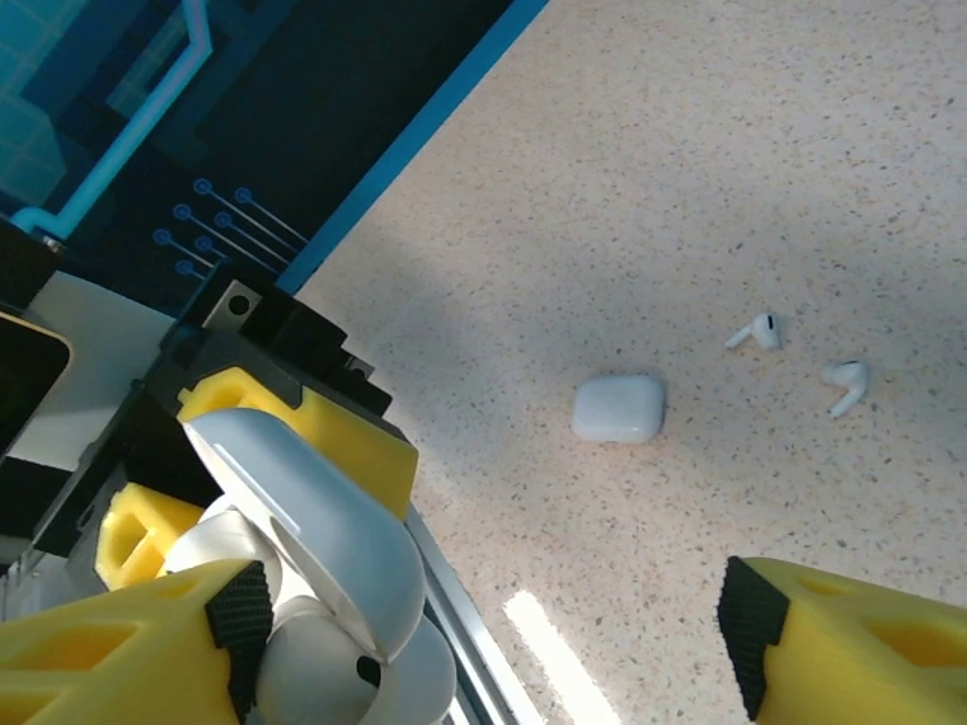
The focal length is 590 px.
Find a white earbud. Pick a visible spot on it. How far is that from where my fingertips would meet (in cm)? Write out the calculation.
Where the fingertips would meet: pixel (494, 588), depth ≈ 9.3 cm
White earbud: pixel (851, 376), depth ≈ 31.2 cm
Forward = object depth - fingertip depth = 31.2 - 9.3 = 21.9 cm
Right of the fingertips ≈ 19.3 cm
Down from the fingertips ≈ -3.0 cm
Total distance = sqrt(forward^2 + right^2 + down^2) = sqrt(21.9^2 + 19.3^2 + (-3.0)^2) = 29.3 cm
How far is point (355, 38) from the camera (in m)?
0.648
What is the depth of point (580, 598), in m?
0.357
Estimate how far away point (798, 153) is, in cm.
39.7
